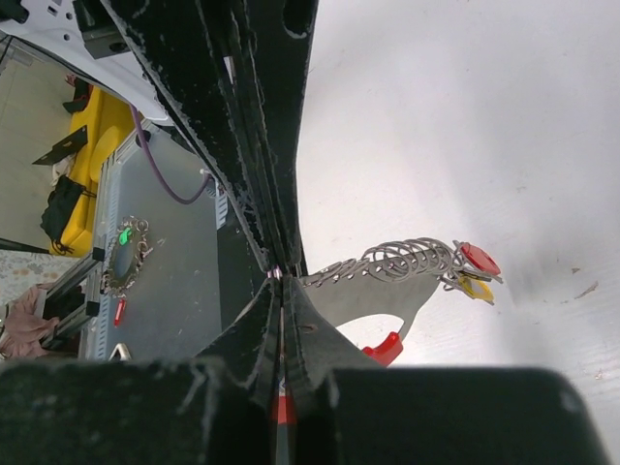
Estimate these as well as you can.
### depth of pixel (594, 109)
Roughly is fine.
13 inches.

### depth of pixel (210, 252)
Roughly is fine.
24 inches.

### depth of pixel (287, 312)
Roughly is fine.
4 inches.

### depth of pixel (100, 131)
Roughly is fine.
103 inches.

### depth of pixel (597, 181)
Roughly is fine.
12 inches.

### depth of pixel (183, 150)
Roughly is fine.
30 inches.

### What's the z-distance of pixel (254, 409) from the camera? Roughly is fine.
2 inches.

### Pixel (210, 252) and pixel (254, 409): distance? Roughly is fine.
23 inches.

